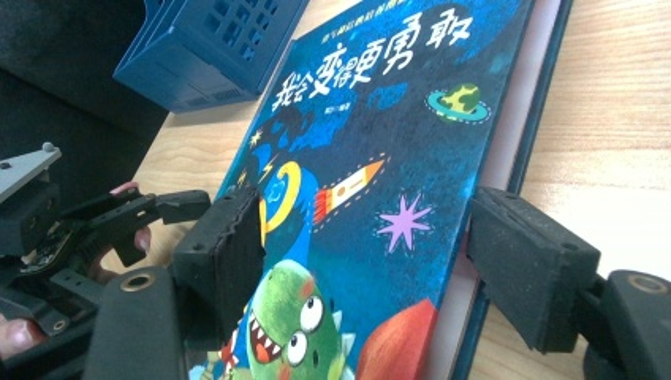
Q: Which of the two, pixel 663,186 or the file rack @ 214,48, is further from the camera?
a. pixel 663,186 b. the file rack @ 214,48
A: b
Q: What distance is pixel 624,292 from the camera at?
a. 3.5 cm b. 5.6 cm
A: b
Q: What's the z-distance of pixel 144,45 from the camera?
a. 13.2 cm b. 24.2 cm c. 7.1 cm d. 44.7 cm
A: d
